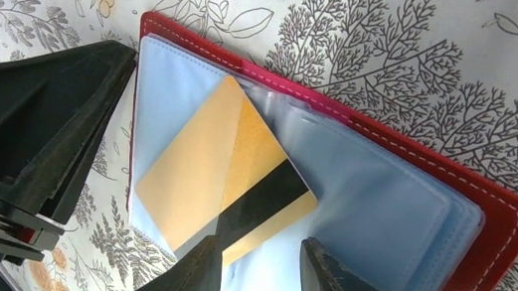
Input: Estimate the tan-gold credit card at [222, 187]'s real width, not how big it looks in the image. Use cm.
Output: Approx. 5.5 cm.
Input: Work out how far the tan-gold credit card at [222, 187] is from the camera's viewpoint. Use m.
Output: Approx. 0.167 m.
